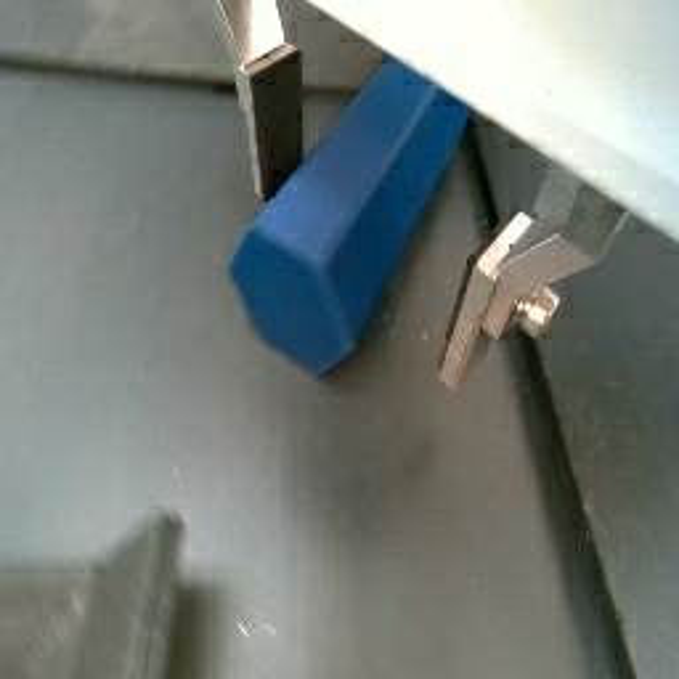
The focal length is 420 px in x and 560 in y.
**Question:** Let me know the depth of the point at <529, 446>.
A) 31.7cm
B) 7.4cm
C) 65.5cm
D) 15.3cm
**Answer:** D) 15.3cm

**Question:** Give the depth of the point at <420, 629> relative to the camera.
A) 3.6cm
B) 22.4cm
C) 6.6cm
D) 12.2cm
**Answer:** D) 12.2cm

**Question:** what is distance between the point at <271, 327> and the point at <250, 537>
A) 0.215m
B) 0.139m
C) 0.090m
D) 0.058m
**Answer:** D) 0.058m

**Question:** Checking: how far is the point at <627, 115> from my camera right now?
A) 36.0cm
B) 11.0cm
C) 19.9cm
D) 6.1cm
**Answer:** D) 6.1cm

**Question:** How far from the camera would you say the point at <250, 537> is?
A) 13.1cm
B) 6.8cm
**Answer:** A) 13.1cm

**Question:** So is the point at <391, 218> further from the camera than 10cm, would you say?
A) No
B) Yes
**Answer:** B) Yes

